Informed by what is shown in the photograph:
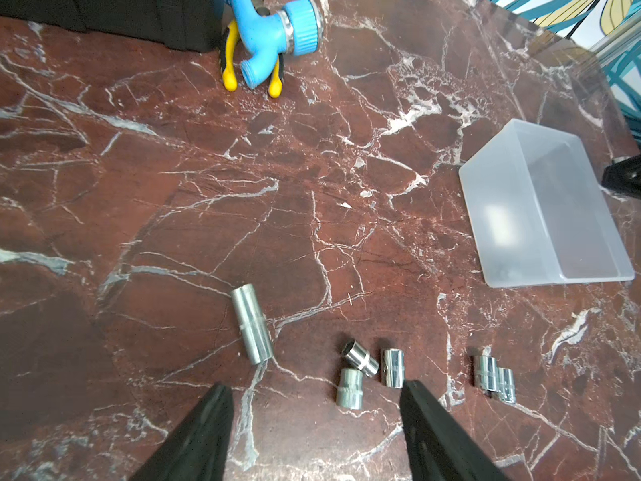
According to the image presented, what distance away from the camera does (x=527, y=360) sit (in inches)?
10.71

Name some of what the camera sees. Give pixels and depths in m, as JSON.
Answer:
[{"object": "long socket", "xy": [251, 328], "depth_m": 0.175}, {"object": "blue hose nozzle", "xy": [273, 34], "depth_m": 0.227}]

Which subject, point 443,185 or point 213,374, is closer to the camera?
point 213,374

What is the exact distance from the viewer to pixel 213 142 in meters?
0.219

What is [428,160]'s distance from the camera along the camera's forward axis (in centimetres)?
30.5

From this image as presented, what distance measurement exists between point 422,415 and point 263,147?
21.4cm

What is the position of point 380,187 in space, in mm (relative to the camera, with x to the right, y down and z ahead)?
(59, -49, 269)

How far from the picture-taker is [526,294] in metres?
0.300

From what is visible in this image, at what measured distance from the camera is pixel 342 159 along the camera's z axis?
0.859 feet

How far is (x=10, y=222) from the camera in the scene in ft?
0.518

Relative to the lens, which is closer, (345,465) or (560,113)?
(345,465)

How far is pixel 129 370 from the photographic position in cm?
15.9

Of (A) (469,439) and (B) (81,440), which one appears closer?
(A) (469,439)

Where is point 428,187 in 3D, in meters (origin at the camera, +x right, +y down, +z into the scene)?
(0.116, -0.054, 0.293)

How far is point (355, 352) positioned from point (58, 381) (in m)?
0.178

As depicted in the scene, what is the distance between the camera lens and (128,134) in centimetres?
19.7

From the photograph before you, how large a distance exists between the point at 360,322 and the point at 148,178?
0.191 metres

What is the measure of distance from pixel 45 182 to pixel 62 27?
0.397 feet
